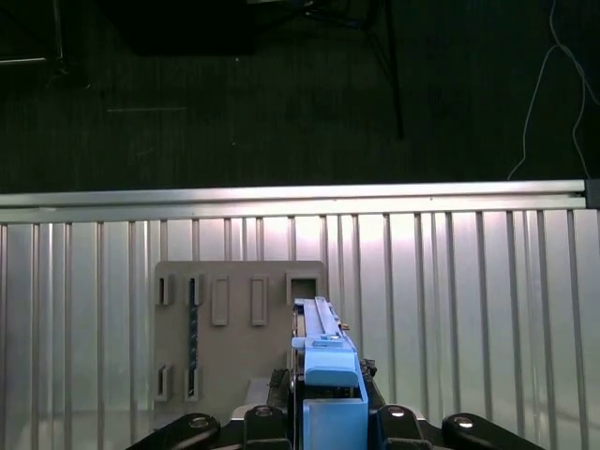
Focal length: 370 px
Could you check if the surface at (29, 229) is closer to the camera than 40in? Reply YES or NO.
YES
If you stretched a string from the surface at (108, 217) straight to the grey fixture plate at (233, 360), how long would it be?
9.2in
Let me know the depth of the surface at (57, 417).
17.5in
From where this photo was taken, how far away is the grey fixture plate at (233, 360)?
17.5in
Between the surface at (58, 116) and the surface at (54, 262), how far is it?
40.6in
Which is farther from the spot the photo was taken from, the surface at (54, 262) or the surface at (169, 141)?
The surface at (169, 141)
